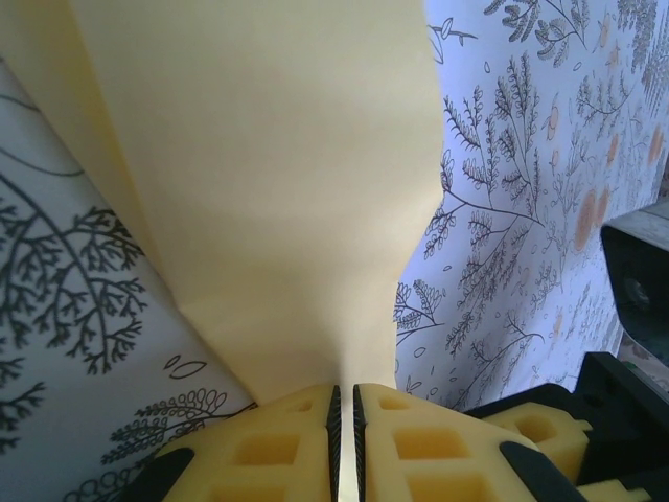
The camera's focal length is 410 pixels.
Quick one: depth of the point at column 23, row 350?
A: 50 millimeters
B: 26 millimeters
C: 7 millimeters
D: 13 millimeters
A
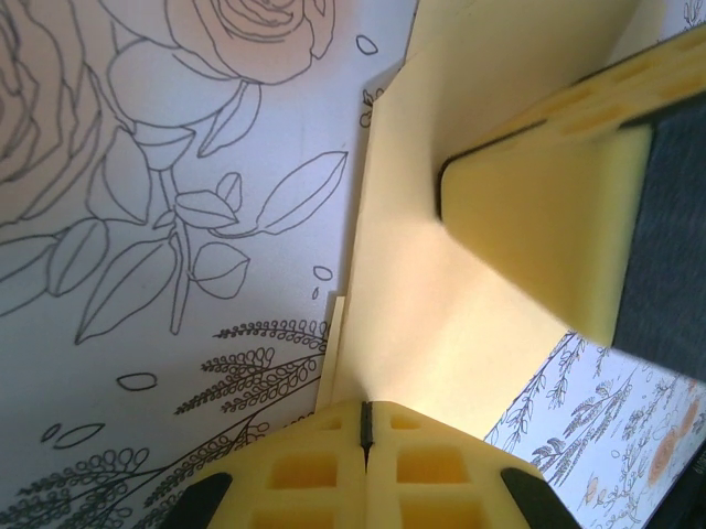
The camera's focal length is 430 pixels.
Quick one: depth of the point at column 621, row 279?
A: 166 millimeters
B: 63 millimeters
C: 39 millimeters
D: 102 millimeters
B
